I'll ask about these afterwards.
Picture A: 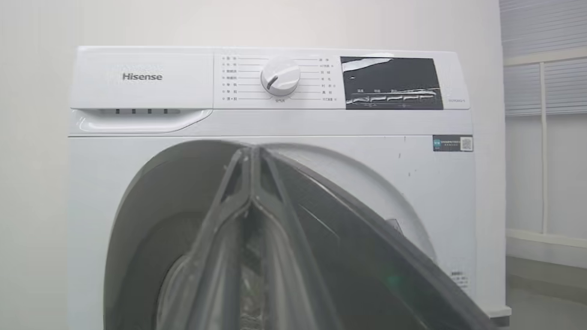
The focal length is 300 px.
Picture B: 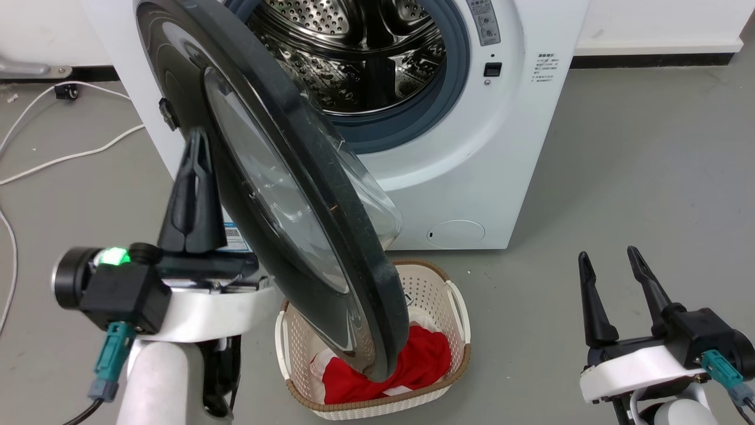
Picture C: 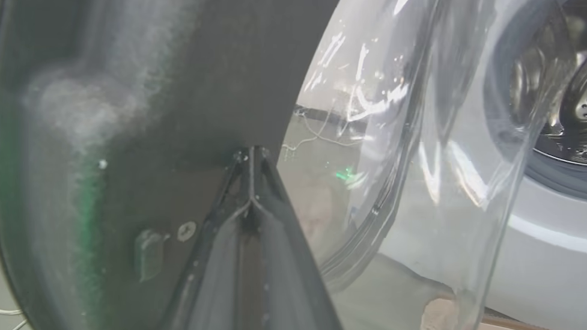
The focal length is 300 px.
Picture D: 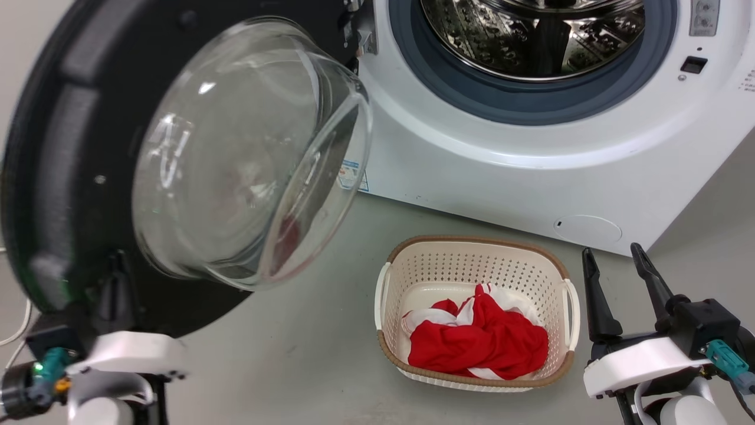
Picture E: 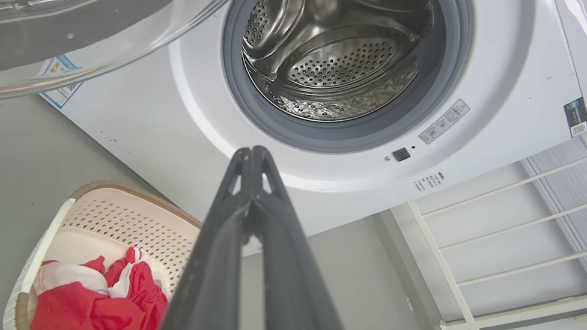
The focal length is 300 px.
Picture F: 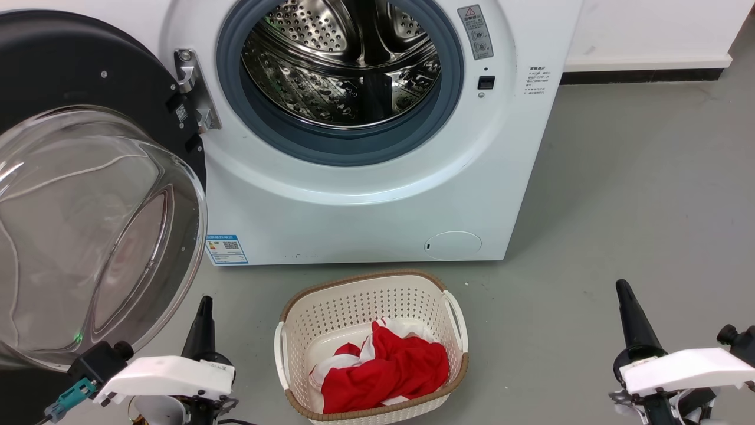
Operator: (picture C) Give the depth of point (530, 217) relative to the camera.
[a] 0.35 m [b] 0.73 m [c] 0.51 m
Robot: [c] 0.51 m
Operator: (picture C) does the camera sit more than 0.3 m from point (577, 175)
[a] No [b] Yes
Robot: [b] Yes
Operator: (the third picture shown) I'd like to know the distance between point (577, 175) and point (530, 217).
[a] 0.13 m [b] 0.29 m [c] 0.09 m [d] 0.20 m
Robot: [c] 0.09 m
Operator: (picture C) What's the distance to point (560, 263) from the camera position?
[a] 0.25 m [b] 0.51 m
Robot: [b] 0.51 m
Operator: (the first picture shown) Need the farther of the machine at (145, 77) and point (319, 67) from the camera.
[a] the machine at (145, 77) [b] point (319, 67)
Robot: [b] point (319, 67)
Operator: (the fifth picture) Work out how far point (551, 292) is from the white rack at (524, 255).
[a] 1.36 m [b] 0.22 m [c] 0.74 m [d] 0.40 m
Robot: [b] 0.22 m
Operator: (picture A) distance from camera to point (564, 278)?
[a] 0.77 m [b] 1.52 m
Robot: [b] 1.52 m
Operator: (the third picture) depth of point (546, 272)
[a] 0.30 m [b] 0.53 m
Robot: [b] 0.53 m
